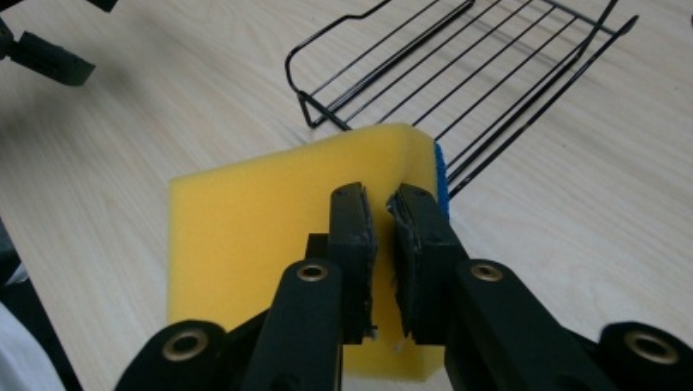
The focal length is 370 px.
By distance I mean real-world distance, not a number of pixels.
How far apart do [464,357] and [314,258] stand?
0.121 feet

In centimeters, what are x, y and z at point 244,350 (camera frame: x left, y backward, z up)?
(1.8, -6.6, -2.7)

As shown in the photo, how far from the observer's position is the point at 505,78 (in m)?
0.293

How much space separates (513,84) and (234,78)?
233 mm

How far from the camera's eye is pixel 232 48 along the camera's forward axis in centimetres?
34.2

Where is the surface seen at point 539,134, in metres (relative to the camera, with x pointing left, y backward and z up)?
(-0.140, -0.268, 0.044)

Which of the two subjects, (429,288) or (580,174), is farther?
(580,174)

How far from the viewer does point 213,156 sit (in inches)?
11.32

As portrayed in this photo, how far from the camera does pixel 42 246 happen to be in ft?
0.870

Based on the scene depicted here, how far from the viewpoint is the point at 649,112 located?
27.0 cm

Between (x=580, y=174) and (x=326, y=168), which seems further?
(x=580, y=174)

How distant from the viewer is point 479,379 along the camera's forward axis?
65 millimetres

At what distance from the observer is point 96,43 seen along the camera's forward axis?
0.367 meters

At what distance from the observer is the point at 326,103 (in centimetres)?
30.0

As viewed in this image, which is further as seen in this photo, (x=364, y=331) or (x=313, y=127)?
(x=313, y=127)

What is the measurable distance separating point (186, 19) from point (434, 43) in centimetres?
24.7

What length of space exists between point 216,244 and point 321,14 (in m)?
0.275

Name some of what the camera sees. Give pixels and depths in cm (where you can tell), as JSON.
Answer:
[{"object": "black wire rack", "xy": [314, 115]}, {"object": "yellow sponge", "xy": [258, 218], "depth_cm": 14.6}]
